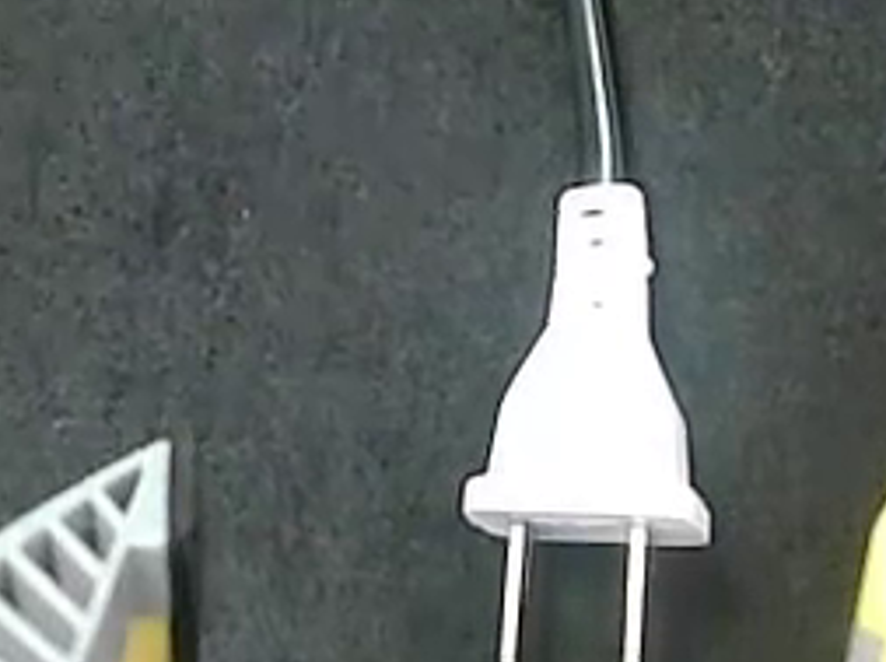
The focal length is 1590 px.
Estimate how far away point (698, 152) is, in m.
0.184
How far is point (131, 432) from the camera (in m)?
0.182
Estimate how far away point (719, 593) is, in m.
0.174
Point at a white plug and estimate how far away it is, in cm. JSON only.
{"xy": [593, 432], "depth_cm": 16.7}
